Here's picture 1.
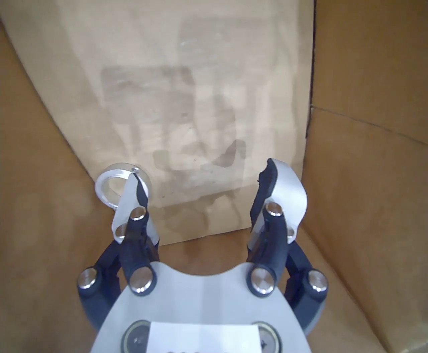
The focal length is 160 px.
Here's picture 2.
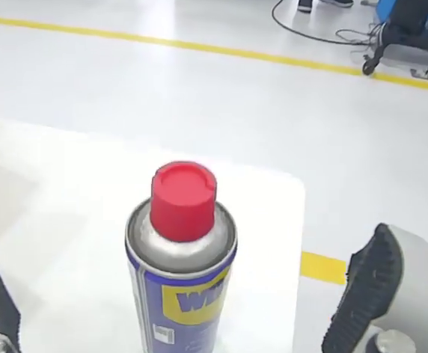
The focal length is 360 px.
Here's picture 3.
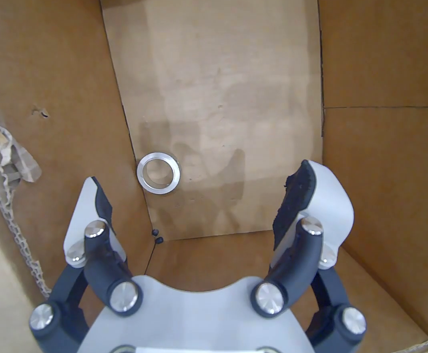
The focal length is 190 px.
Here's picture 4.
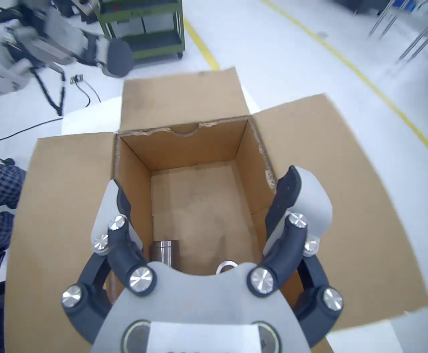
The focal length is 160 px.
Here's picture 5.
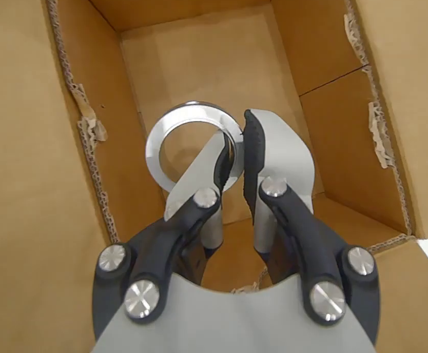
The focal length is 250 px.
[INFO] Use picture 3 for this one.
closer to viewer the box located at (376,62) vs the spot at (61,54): the spot at (61,54)
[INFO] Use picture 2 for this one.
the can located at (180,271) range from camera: 181 millimetres
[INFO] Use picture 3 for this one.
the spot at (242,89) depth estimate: 198 millimetres
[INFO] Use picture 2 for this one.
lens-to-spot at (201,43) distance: 2331 millimetres
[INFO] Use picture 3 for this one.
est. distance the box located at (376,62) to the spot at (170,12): 183 millimetres
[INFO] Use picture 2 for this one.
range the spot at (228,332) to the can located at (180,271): 162 millimetres
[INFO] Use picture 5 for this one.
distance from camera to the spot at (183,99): 324 millimetres
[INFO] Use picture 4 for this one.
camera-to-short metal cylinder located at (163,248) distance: 291 millimetres
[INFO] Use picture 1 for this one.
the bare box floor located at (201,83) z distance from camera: 122 millimetres
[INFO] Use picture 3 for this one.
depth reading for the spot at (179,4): 169 millimetres
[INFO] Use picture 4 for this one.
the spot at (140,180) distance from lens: 324 millimetres
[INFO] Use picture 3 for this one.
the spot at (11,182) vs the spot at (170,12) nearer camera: the spot at (11,182)
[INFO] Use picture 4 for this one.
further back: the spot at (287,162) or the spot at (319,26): the spot at (319,26)
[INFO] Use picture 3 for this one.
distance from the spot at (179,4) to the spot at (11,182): 201 millimetres
